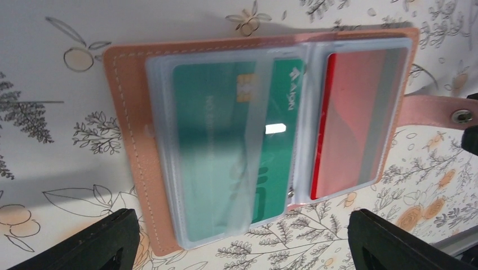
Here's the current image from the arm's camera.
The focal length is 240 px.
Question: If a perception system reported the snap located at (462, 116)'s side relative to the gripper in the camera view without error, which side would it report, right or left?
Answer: right

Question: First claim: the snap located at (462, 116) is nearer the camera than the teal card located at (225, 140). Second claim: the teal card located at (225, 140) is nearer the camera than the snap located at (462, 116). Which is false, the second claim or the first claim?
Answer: the first claim

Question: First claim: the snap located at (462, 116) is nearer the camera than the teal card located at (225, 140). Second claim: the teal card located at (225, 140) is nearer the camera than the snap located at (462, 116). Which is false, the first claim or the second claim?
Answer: the first claim

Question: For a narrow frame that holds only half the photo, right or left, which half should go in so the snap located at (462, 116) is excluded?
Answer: left

